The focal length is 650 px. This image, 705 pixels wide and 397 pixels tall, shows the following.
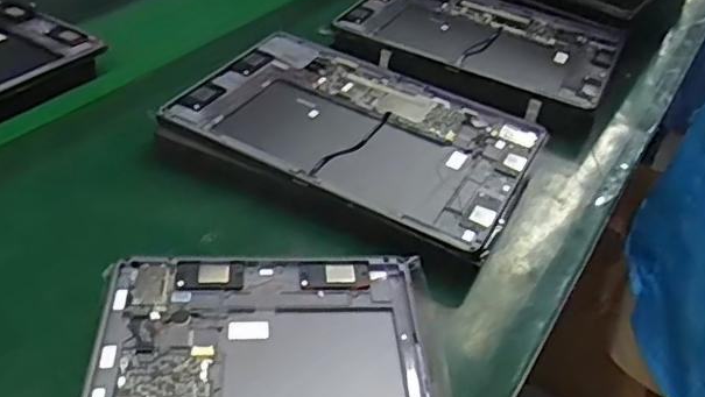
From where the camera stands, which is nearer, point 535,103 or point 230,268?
point 230,268

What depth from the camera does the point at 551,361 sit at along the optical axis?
1.170m

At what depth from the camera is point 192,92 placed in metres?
0.498

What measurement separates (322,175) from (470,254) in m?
0.113

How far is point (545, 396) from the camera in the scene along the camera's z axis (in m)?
1.247

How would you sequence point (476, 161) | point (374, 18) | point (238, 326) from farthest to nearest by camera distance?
point (374, 18) → point (476, 161) → point (238, 326)

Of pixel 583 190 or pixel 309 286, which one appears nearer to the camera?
pixel 309 286

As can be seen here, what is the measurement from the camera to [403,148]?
474 millimetres

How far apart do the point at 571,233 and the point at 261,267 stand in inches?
8.98

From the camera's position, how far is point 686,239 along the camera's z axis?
476 mm

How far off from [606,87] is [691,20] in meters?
0.292

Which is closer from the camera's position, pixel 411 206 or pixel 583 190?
pixel 411 206

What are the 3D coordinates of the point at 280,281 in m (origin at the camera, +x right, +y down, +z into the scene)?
(-0.041, 0.047, 0.373)

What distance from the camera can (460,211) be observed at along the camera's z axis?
0.431 meters

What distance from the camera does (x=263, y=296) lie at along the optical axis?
1.197 feet

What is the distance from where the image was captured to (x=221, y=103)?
0.497m

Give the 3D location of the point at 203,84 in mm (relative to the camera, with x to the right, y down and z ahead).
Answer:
(-115, -88, 508)

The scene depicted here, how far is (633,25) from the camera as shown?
62.9 centimetres

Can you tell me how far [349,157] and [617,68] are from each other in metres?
0.296

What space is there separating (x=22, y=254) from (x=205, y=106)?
164 millimetres

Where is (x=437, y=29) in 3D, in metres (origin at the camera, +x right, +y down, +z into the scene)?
(0.082, -0.163, 0.626)

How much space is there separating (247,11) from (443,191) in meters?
0.466

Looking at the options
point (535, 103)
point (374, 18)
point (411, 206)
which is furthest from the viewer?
point (374, 18)
